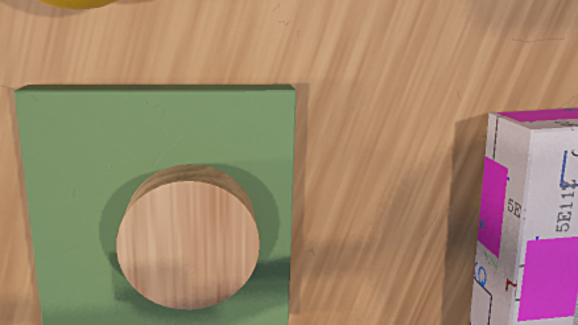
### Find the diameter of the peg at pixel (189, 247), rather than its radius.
41mm

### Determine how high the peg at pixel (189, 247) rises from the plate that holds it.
16mm

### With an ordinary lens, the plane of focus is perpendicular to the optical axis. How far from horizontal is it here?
20°

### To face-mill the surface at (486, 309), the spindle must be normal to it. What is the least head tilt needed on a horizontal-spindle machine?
0°

